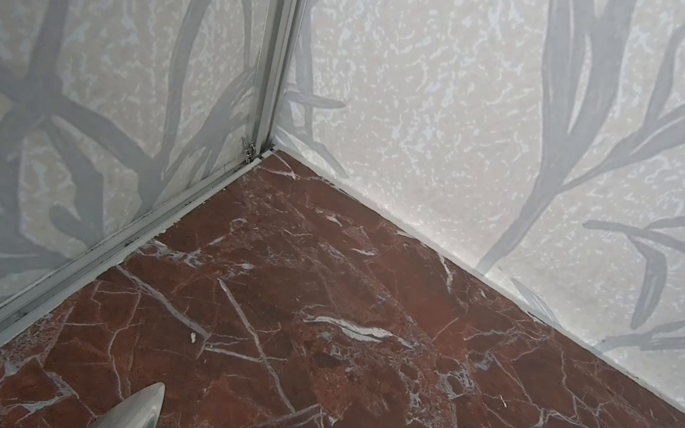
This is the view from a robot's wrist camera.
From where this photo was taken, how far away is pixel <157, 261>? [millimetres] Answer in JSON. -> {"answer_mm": 342}
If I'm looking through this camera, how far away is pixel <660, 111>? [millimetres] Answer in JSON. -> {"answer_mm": 373}
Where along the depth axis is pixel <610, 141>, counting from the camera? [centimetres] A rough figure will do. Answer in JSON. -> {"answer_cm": 40}
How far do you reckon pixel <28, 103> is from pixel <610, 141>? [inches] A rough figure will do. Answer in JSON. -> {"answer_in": 21}
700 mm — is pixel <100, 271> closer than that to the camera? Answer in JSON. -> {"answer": true}
